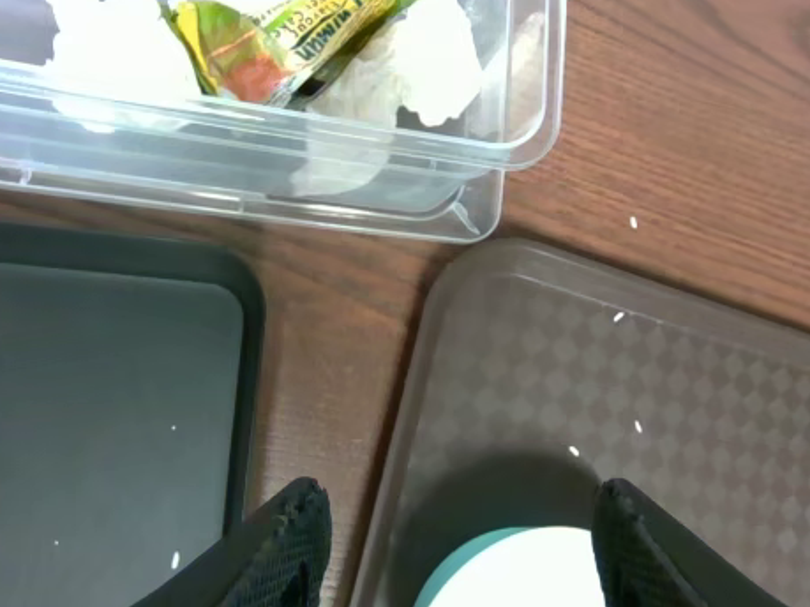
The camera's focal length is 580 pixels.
(1) Would the fingertips stop short of the black tray at pixel [75, 337] with the gripper advancing 0.3 m?
A) Yes
B) No
Solution: B) No
(2) Tell me: right or left, which direction moves the gripper toward the black tray at pixel [75, 337]?
A) right
B) left
Solution: B) left
